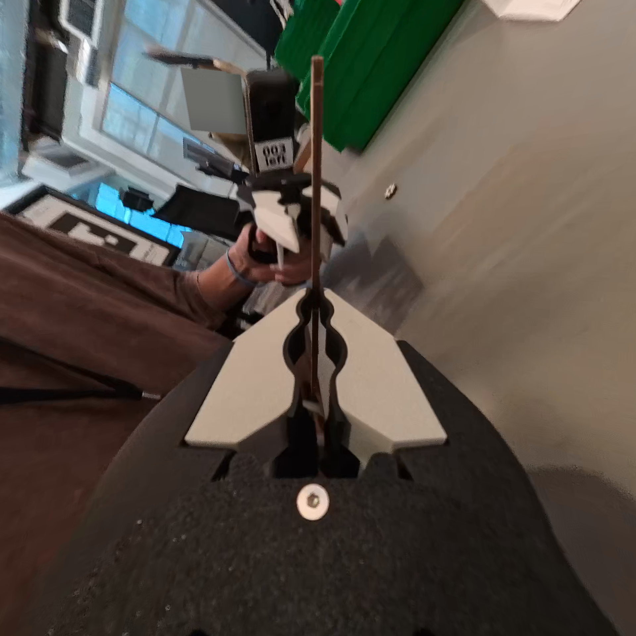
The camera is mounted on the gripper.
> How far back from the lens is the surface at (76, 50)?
About 304.9 cm
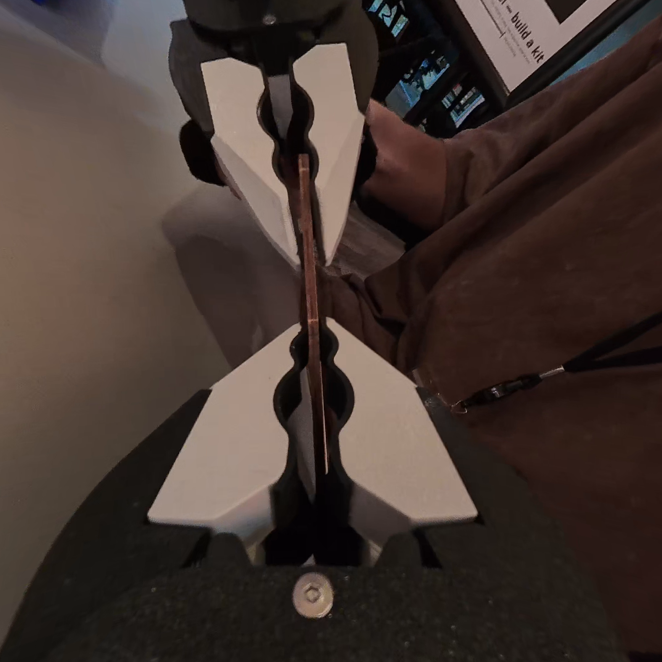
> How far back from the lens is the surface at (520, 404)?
About 25.4 cm
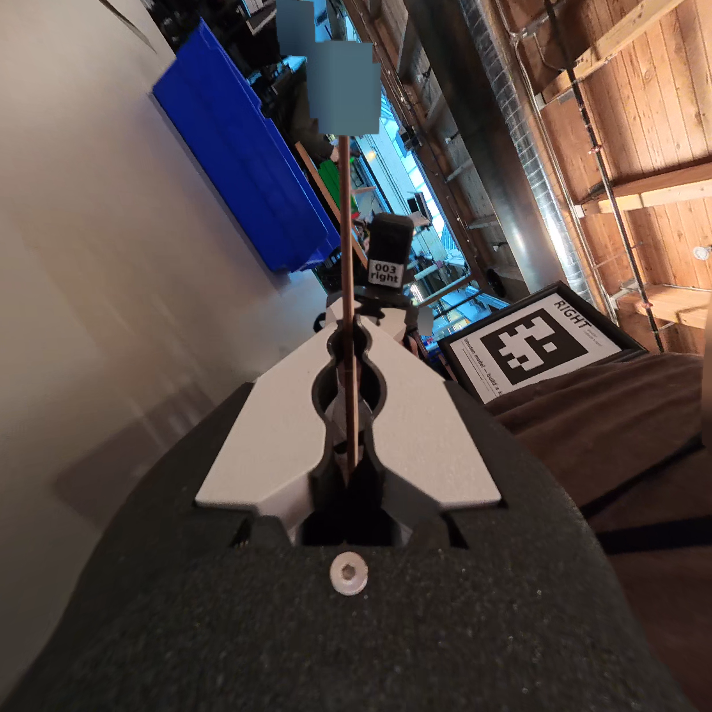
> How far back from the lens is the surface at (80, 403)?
About 13.5 cm
